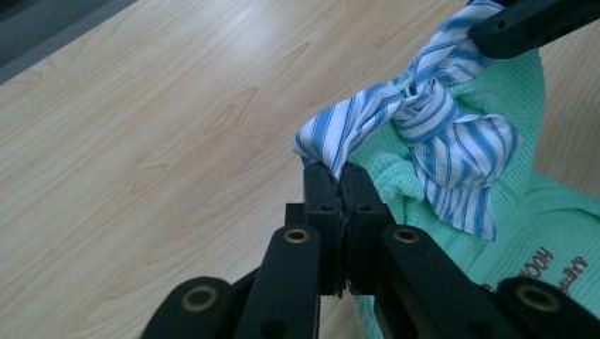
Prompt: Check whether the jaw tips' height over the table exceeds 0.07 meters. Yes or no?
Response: Yes

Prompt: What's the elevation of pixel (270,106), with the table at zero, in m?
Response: 0.000 meters

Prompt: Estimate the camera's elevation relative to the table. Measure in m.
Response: 0.208 meters

